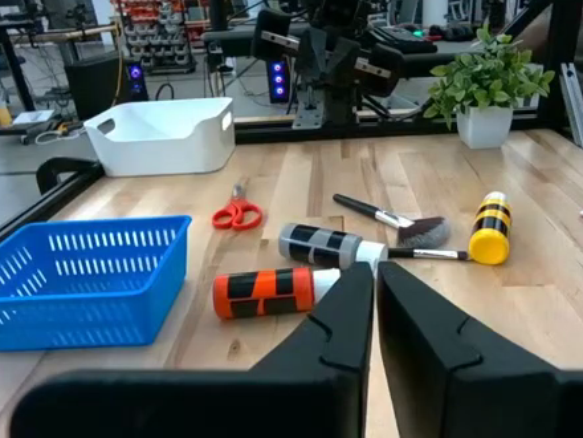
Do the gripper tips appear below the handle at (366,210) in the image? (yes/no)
yes

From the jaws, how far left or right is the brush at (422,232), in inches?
2.8 in to the right

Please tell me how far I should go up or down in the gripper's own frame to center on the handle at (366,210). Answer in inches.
4.6 in down

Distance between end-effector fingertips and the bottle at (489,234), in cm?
29.6 cm

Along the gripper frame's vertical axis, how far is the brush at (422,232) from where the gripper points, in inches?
4.5 in down

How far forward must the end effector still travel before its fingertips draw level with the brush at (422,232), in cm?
28.6 cm

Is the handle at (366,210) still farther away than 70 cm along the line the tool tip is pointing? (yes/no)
no

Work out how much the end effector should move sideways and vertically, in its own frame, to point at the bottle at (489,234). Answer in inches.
4.9 in to the right and 3.9 in down

